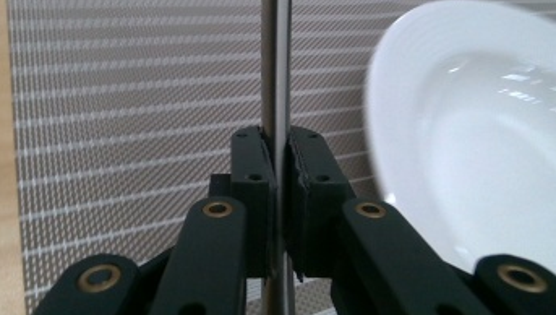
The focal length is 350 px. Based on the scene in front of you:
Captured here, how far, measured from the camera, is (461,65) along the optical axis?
0.647 feet

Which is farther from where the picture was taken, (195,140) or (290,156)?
(195,140)

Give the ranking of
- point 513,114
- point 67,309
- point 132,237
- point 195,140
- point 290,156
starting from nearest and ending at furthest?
point 67,309
point 290,156
point 132,237
point 195,140
point 513,114

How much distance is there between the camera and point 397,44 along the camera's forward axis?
168 mm

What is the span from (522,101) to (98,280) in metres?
0.240

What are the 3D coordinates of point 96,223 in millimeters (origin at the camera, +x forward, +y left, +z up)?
(123, 66, -24)

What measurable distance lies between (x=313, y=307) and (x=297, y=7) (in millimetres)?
165

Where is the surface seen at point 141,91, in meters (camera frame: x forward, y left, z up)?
(0.153, 0.061, 0.029)

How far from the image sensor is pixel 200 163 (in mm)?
146

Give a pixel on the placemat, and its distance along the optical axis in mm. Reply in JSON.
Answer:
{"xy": [135, 114], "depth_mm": 147}

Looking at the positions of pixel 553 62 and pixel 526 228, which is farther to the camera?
pixel 553 62

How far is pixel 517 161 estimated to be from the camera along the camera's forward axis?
20.0 cm

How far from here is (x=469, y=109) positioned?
0.204 m

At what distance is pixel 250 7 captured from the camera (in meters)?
0.198

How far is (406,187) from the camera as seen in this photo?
0.439 ft

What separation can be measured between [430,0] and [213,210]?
25.3 cm

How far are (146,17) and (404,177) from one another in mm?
142

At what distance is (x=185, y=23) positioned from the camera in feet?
0.583

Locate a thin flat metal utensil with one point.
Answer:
[278,65]
